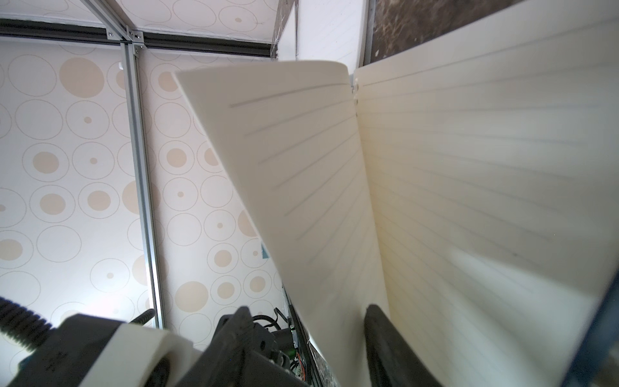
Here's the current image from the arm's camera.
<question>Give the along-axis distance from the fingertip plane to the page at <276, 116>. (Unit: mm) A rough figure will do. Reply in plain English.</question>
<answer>About 17 mm, forward only.</answer>
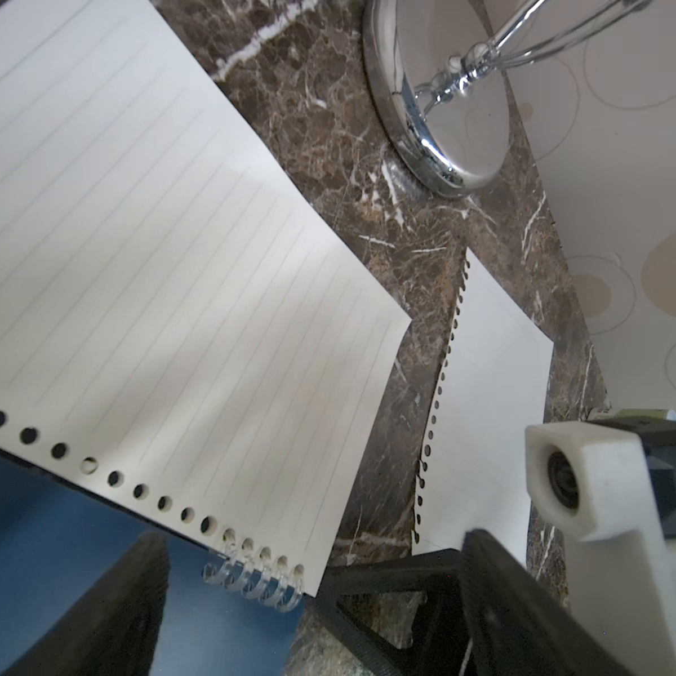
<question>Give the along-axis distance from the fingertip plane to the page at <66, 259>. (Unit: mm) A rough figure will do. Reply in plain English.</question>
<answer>About 65 mm, forward only.</answer>
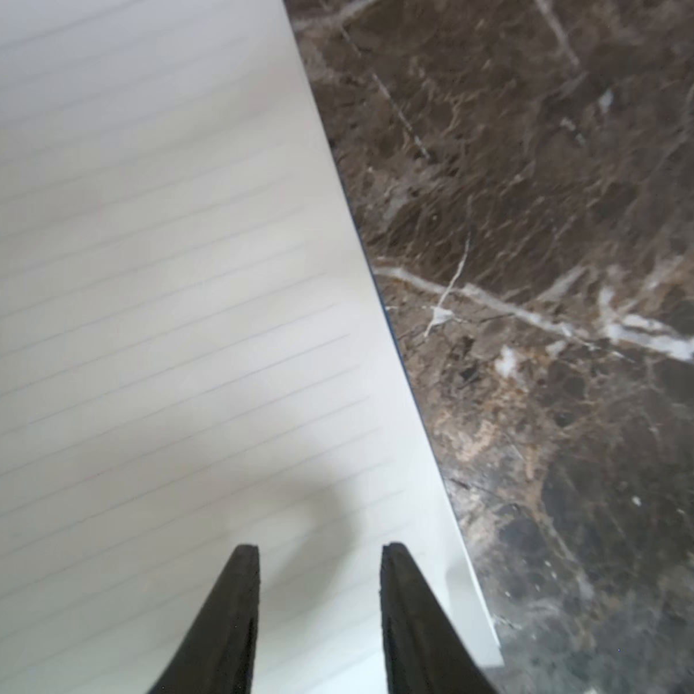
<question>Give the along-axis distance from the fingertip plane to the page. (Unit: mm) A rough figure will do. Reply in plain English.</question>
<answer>About 32 mm, forward only.</answer>
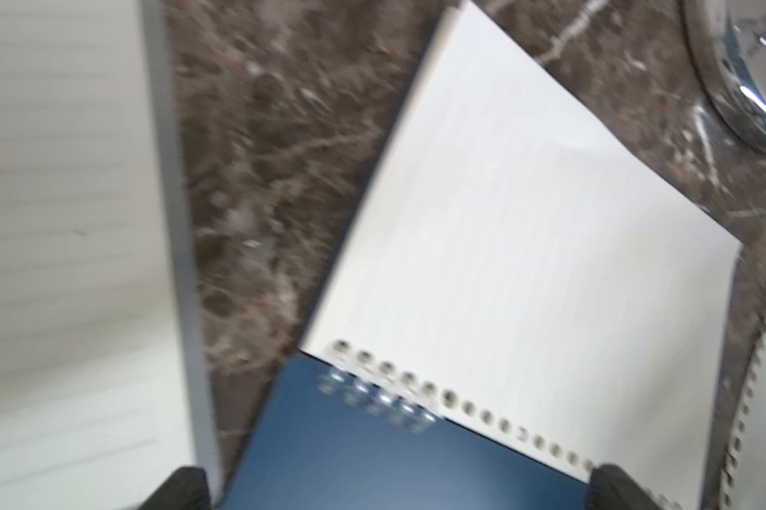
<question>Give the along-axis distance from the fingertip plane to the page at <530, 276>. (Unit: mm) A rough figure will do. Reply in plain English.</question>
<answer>About 118 mm, forward only.</answer>
